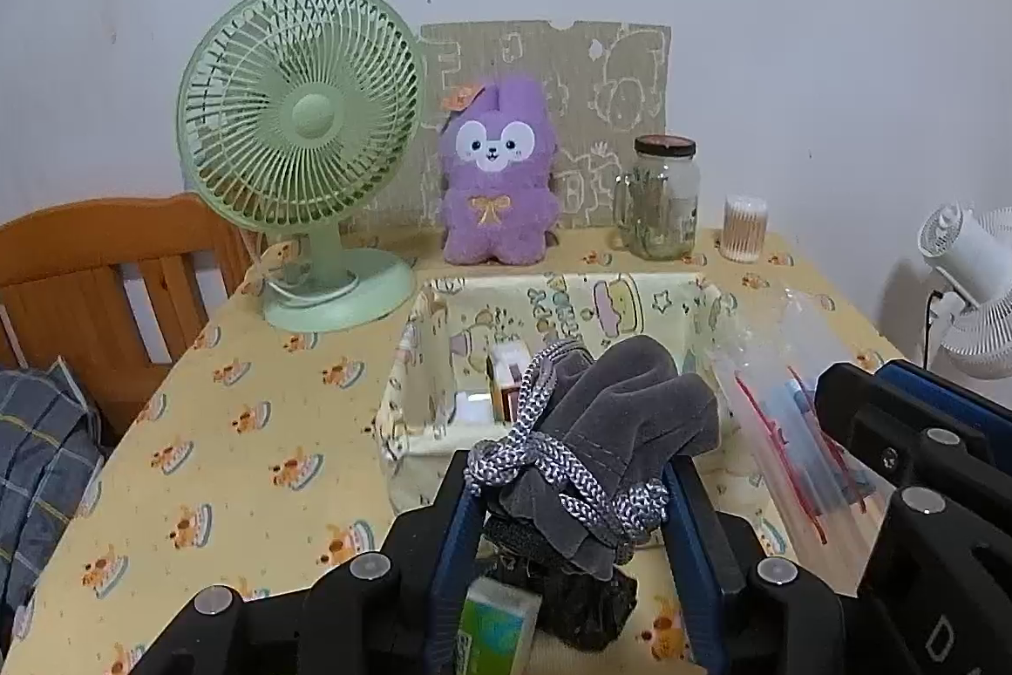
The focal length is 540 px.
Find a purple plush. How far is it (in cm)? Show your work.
Pixel: (497, 148)
Opposite edges: (446, 174), (549, 168)
Apparent span = sqrt((549 - 446)^2 + (174 - 168)^2) = 103 px
Physical span: about 11.9 cm
Depth = focal length * physical span / apparent span = 540 * 11.9 / 103 = 62.4 cm
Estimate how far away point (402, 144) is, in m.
0.45
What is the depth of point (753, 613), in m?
0.07
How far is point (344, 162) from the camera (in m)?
0.40
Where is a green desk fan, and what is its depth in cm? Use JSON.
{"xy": [302, 89], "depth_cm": 34.6}
